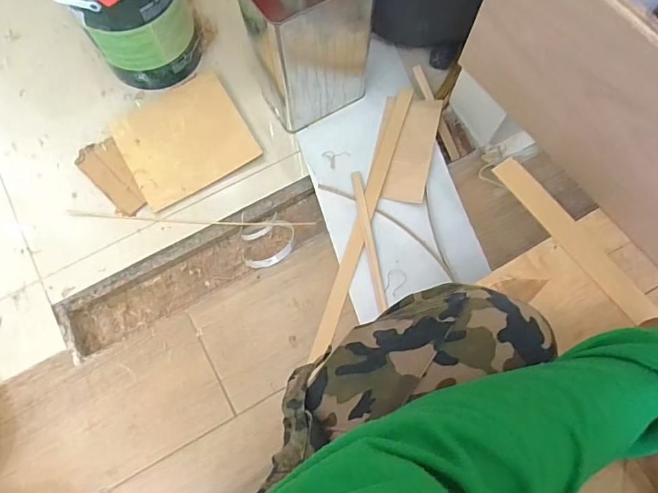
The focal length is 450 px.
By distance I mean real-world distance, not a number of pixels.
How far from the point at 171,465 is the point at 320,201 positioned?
1.423ft

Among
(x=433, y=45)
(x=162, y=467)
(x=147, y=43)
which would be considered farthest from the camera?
(x=433, y=45)

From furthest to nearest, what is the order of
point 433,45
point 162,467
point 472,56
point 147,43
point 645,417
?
point 433,45
point 147,43
point 162,467
point 472,56
point 645,417

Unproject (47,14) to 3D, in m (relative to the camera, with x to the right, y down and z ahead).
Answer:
(-0.508, -0.421, 0.820)

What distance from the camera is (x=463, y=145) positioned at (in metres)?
0.78

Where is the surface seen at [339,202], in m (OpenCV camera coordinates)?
(0.017, -0.071, 0.709)

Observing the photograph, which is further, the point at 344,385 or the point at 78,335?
the point at 78,335

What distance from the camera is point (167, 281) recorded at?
0.74 metres

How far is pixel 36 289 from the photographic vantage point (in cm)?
68.9

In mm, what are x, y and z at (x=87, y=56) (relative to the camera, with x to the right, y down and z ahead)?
(-422, -333, 794)

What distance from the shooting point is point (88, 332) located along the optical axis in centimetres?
70.6

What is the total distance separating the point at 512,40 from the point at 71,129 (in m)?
0.69

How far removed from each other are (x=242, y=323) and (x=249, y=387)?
0.09m

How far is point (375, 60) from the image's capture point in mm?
773

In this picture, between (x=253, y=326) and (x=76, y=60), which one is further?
(x=76, y=60)

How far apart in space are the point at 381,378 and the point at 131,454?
1.526 ft

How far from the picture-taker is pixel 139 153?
0.73 metres

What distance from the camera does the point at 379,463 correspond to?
0.683 feet

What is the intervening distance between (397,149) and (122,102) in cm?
47.3

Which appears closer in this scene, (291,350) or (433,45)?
(291,350)

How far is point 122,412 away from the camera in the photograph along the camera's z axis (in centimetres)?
63.5

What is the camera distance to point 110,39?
0.68m

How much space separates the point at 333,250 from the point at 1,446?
1.748ft
